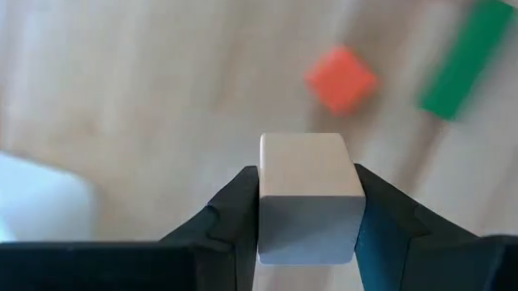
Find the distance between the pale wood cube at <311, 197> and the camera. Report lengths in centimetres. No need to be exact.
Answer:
8
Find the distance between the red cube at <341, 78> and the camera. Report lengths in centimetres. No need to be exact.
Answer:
18
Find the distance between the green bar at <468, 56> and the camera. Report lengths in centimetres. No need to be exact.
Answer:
19
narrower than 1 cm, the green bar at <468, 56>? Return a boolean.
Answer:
false
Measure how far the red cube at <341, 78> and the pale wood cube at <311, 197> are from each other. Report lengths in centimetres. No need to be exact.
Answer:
11
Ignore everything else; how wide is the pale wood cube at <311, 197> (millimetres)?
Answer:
29
